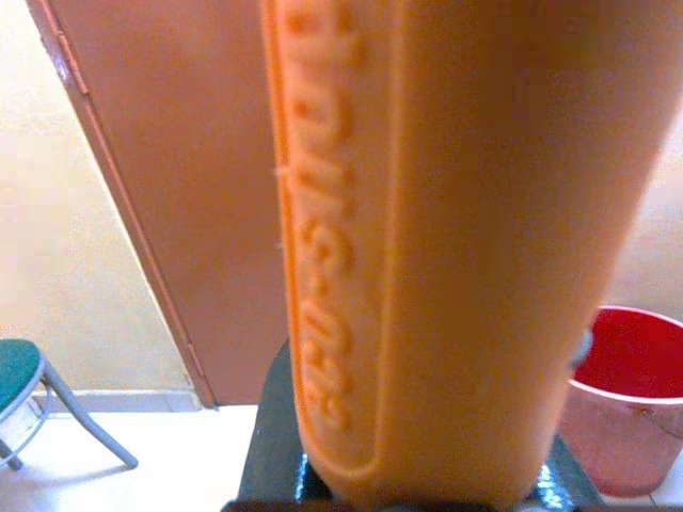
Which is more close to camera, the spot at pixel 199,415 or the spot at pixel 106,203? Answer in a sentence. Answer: Between the spot at pixel 199,415 and the spot at pixel 106,203, the one closer to the camera is the spot at pixel 106,203.
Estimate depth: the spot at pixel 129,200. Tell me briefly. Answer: The depth of the spot at pixel 129,200 is 0.890m.
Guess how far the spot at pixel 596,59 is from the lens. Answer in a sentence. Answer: In this image, the depth of the spot at pixel 596,59 is roughly 0.039m.
